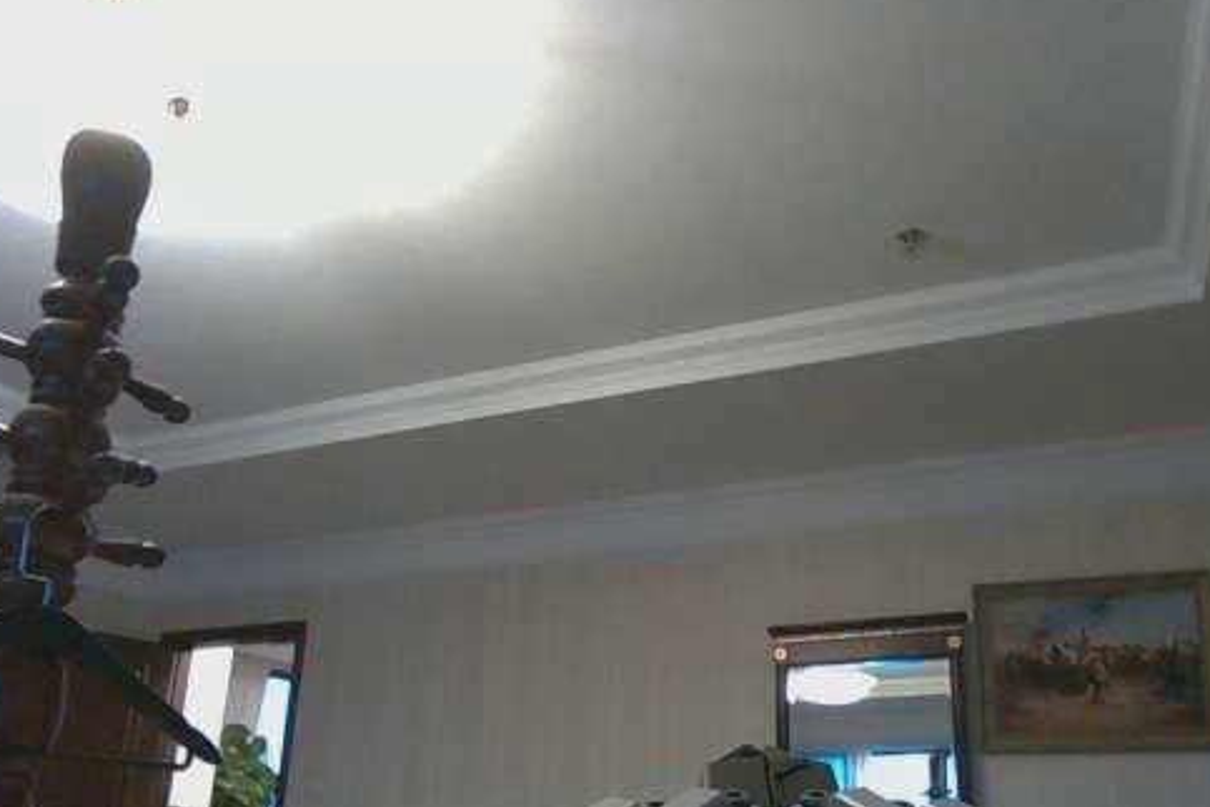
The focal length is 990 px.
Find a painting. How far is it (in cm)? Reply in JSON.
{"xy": [1093, 662], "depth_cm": 342.8}
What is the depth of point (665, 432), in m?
3.568
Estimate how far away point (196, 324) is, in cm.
307.2
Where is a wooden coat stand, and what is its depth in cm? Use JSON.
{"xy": [18, 645], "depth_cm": 88.5}
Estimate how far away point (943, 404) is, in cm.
332.5
